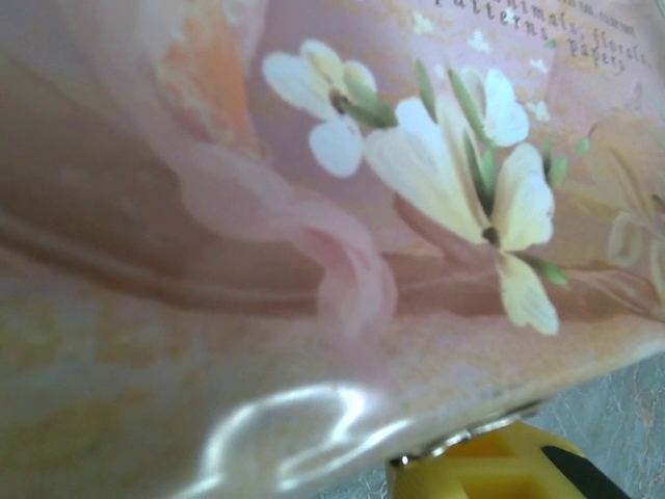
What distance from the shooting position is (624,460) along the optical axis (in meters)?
0.182

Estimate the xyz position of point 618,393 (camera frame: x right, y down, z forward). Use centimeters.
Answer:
(14.0, 6.9, 19.4)

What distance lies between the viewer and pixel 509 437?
66mm

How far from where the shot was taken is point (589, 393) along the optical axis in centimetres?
18.2

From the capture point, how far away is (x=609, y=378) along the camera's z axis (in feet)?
0.633

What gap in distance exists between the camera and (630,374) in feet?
0.664

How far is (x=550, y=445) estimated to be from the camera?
6.4cm

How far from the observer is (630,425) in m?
0.191

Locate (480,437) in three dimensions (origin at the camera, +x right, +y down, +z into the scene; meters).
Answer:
(0.026, 0.032, 0.069)

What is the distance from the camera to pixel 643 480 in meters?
0.185

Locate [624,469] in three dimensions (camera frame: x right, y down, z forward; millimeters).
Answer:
(132, 97, 180)

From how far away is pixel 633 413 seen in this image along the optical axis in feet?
0.640
